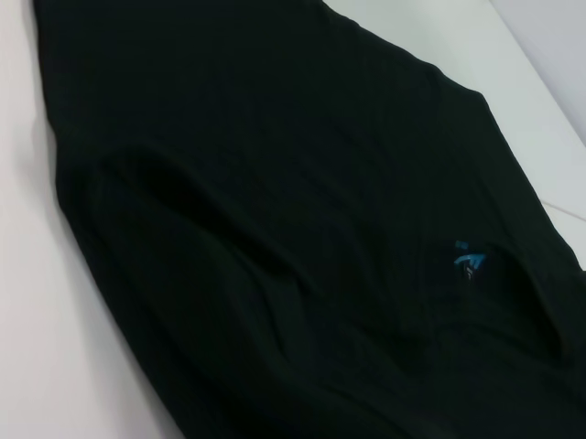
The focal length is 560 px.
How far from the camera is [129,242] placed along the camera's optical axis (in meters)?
0.215

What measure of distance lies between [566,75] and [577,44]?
5.2 centimetres

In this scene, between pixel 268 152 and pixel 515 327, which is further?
pixel 515 327

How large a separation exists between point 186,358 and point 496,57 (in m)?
0.780

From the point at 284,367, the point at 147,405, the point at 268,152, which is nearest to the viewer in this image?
the point at 147,405

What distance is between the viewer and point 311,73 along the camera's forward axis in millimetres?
405

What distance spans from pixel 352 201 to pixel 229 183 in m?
0.098

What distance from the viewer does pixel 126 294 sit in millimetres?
207

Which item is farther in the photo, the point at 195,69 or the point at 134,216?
the point at 195,69

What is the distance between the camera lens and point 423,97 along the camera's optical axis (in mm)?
531

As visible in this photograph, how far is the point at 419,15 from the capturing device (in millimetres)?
685

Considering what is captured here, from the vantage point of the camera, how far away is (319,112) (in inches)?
14.99

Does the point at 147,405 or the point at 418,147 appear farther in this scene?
the point at 418,147

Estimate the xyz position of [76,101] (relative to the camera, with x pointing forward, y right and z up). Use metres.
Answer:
(0.241, -0.090, 0.052)

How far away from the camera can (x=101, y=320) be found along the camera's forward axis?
0.197 metres

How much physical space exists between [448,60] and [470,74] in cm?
4.9

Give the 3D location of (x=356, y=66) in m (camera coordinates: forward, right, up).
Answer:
(0.467, 0.058, 0.131)

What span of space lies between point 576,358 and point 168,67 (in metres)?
0.363

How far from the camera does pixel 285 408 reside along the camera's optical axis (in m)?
0.216

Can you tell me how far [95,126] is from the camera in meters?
0.239

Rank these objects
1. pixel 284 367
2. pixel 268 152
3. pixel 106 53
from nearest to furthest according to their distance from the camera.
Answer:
pixel 284 367 < pixel 106 53 < pixel 268 152

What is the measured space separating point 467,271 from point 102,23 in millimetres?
281

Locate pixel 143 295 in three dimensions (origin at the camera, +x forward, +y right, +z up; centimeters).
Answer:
(20.7, -5.3, -2.7)
